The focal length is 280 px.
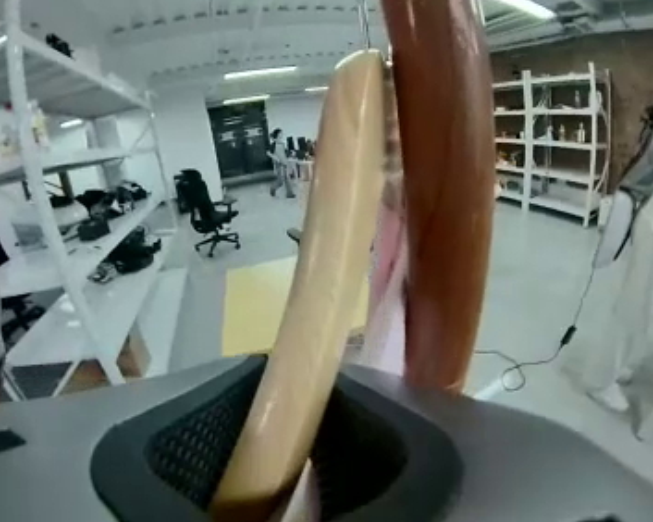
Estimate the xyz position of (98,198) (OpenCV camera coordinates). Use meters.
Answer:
(-1.503, -0.374, 1.463)

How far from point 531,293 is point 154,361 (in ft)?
9.85

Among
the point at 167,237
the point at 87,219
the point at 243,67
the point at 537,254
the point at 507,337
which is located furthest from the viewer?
the point at 243,67

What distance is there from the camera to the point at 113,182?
2.20 meters

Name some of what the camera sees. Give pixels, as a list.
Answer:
- pole (428, 89)
- hanger (317, 293)

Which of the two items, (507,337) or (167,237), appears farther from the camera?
(167,237)

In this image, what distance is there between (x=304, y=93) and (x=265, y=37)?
2145mm

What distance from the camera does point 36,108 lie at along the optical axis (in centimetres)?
55.1

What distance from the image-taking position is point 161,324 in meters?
1.97

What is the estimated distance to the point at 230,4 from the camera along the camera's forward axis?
2.13 m

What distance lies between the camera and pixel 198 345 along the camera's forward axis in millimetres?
2030

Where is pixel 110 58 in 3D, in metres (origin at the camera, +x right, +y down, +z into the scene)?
(-2.358, -2.214, 2.035)

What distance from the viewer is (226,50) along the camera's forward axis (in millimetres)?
3443

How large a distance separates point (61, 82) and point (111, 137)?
1415 mm

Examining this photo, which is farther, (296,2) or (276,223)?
(276,223)

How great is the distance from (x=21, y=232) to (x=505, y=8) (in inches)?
215.01

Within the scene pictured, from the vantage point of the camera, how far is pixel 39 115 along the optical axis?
0.57 meters

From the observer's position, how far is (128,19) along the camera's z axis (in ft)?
5.78
